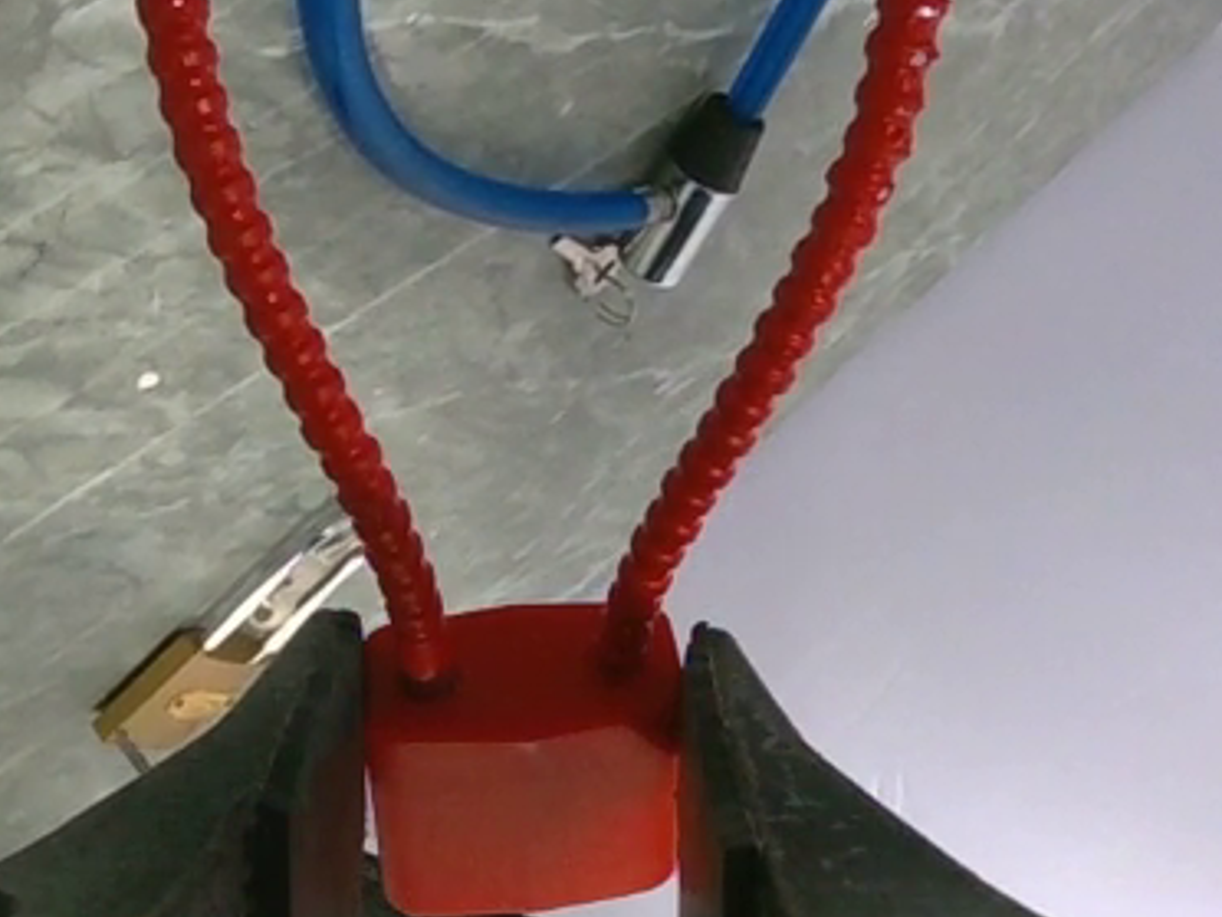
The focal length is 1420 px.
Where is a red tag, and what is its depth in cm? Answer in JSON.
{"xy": [527, 760], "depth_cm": 14.0}
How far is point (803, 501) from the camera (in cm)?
85.0
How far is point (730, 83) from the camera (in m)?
0.434
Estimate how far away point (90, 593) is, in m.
0.413
